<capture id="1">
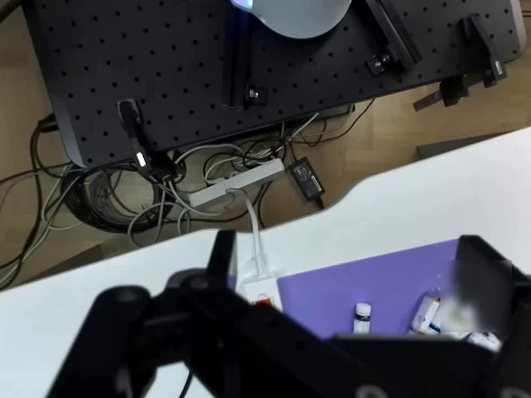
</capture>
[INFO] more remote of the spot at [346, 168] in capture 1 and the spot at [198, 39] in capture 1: The spot at [346, 168] in capture 1.
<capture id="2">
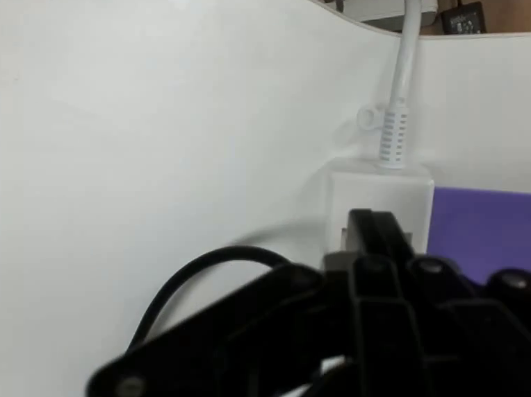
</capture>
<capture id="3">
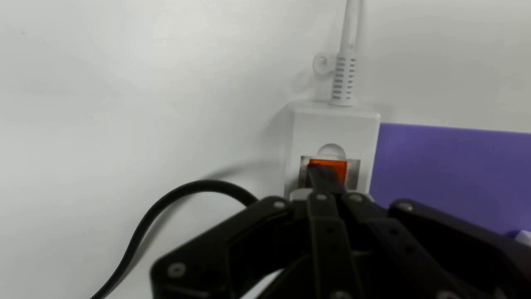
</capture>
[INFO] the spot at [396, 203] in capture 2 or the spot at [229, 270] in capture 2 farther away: The spot at [229, 270] in capture 2.
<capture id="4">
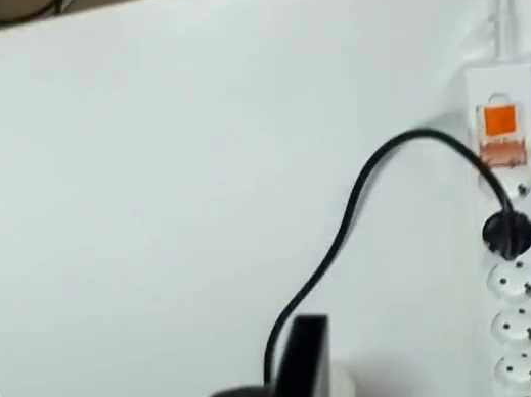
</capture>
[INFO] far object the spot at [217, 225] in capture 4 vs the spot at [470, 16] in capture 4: The spot at [217, 225] in capture 4.
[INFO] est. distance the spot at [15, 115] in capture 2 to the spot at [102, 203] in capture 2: 67 mm.
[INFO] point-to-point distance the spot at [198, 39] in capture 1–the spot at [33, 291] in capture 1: 459 mm.
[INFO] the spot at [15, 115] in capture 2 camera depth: 283 mm.
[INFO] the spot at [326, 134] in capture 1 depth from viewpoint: 1342 mm.
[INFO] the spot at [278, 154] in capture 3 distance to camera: 206 mm.
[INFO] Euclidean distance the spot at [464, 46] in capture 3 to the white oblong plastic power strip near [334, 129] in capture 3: 100 mm.
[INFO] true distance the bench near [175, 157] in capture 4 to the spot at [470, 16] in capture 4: 257 mm.
